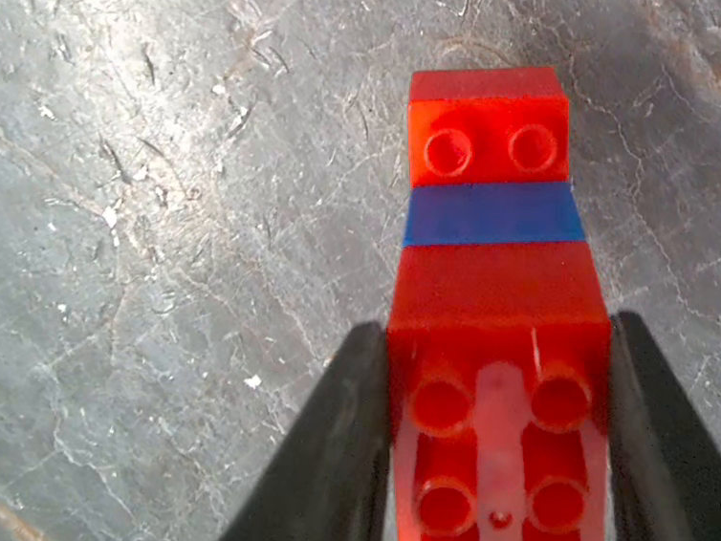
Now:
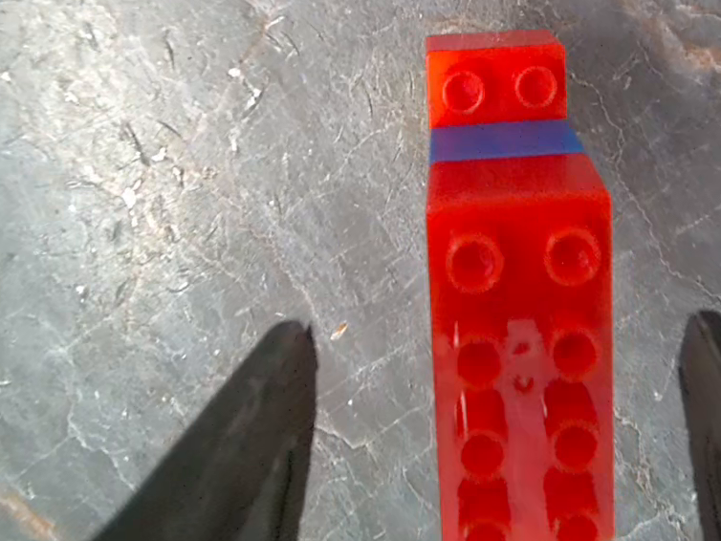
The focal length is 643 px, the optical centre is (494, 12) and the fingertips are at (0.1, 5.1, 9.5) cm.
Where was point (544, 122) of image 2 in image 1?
[541, 186]
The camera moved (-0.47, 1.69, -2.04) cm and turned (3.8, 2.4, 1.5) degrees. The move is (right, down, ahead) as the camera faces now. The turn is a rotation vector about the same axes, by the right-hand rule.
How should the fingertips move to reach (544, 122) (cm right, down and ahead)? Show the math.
In image 1: (541, 186)
Lens distortion: small
With the camera's turn undone = (541, 186) rotated by (-3.8, -2.4, -1.5) degrees = (520, 231)
Disparity in y = 231 - 122 = 109 px
Pixels from centre = 231 - 12 = 219 px
Depth = (focal length * move down - pixels from centre * move ahead) / disparity = (643 * 1.69 - 219 * (-2.04)) / 109 = (1086.67 - (-446.76)) / 109 = 1533.43 / 109 = 14.1 cm
Right of the camera = (x - centre x) * depth / focal length = (544 - 494) * 14.1 / 643 = 1.1 cm
Down from the camera = (y - centre y) * depth / focal length = (122 - 12) * 14.1 / 643 = 2.4 cm
Offset = (right, down, depth) - fingertips = (1.1, 2.4, 14.1) - (0.1, 5.1, 9.5) = (1.0, -2.7, 4.6) cm
Between the fingers? no
